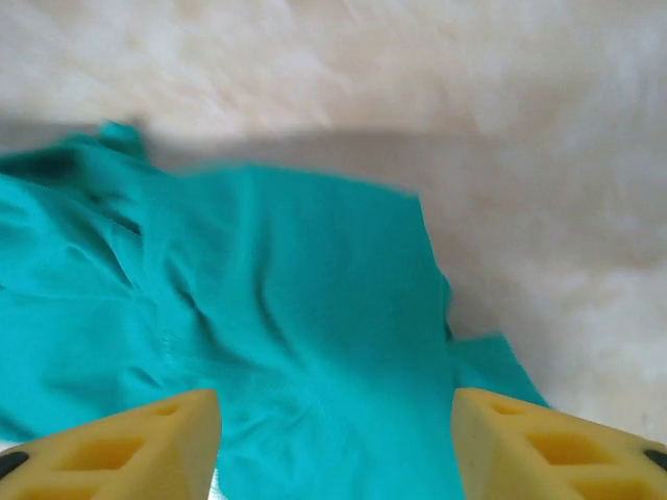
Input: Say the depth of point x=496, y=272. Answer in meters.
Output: The depth is 0.220 meters.
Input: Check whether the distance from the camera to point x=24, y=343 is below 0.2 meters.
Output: no
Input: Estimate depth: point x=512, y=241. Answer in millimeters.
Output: Close to 220 millimeters.
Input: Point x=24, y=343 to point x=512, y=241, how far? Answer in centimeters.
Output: Around 32.6 centimeters.
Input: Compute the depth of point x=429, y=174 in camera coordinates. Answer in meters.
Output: It's roughly 0.235 meters from the lens.
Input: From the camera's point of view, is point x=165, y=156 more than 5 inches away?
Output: yes
